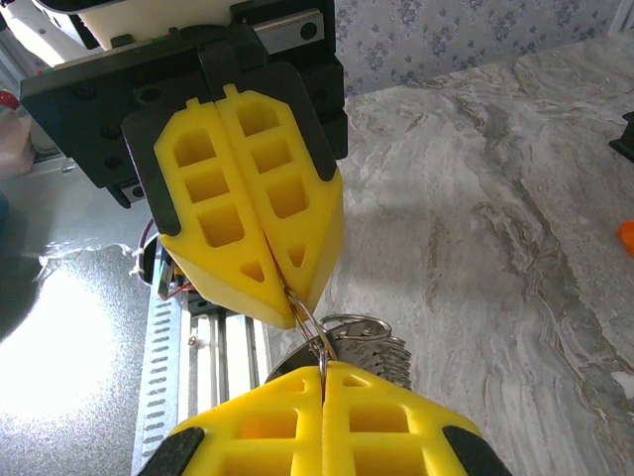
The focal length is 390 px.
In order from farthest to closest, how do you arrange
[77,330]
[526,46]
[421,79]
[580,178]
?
[526,46] → [421,79] → [580,178] → [77,330]

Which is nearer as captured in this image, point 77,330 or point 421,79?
point 77,330

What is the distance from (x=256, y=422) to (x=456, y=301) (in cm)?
34.7

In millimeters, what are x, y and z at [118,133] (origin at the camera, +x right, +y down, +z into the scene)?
(-66, -35, 126)

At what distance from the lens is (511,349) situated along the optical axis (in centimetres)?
34.6

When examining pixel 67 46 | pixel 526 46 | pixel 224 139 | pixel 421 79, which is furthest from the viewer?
pixel 526 46

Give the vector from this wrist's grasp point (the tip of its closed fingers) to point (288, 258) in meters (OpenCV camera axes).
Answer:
(-0.009, -0.030, 0.006)

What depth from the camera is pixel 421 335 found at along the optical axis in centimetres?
36.8

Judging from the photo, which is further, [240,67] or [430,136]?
[430,136]

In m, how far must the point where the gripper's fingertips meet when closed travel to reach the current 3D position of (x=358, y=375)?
0.014

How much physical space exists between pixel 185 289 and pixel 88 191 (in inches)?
11.49

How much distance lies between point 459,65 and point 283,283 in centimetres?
74.8

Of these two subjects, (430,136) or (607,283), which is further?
(430,136)

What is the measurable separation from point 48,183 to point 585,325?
75.5 cm

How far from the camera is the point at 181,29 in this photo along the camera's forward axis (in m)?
0.128

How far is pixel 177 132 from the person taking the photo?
4.14 inches

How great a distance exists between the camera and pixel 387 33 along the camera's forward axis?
0.644 metres

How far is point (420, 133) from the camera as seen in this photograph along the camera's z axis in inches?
22.15

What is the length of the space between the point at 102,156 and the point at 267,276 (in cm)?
7.8

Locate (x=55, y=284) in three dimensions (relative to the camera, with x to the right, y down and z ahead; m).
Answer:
(-0.328, 0.057, 0.479)

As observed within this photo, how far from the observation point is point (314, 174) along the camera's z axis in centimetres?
10.5

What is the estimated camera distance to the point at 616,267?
15.00 inches

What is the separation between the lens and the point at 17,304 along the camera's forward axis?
468 millimetres

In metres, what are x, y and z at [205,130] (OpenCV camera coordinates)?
(-0.031, -0.030, 0.106)

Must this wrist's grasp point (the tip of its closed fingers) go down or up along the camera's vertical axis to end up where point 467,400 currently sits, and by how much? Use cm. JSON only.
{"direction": "down", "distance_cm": 10.1}

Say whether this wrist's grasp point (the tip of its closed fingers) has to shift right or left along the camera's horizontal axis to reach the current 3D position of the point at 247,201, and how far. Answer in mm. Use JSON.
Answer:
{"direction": "left", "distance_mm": 20}

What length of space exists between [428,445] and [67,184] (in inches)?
27.75
